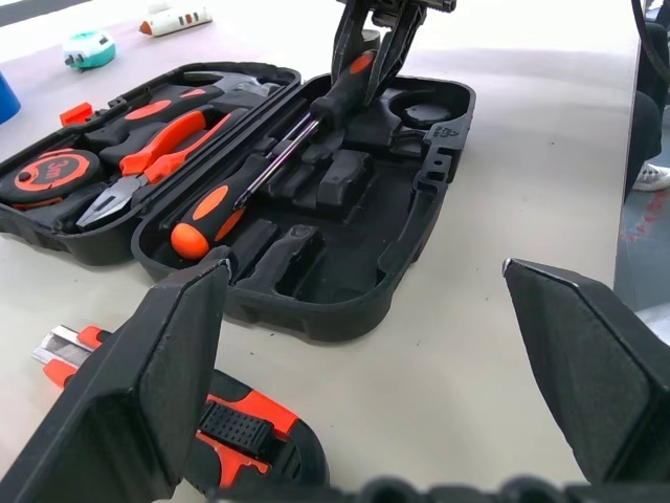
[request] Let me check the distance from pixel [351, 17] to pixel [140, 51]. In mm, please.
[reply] 409 mm.
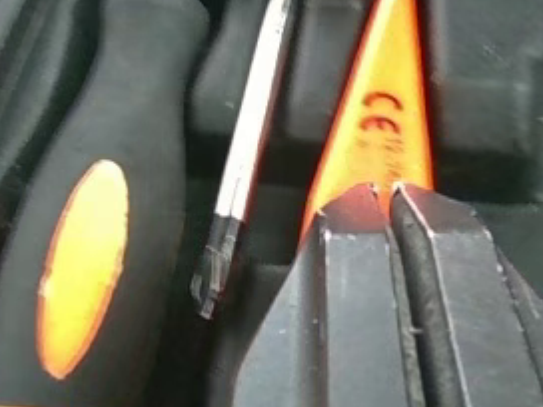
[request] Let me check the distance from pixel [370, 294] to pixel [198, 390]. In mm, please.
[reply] 51 mm.
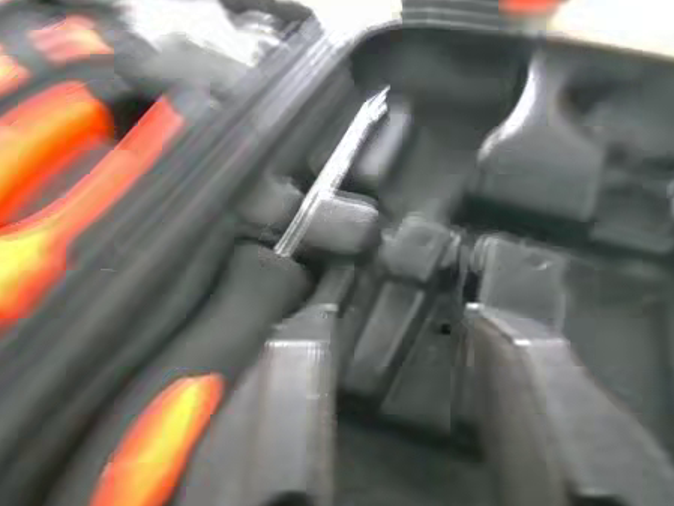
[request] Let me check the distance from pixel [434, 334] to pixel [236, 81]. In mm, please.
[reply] 104 mm.
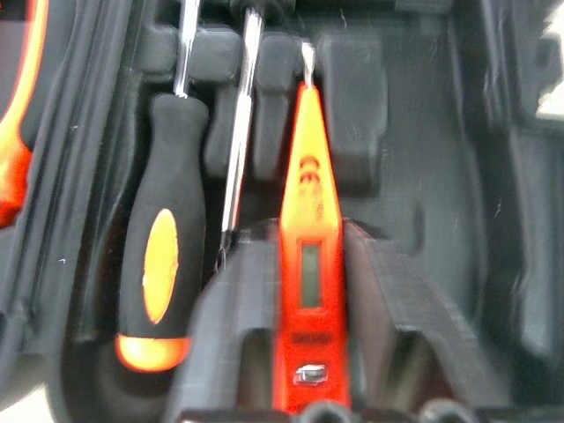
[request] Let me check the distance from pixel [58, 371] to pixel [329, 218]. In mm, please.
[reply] 84 mm.
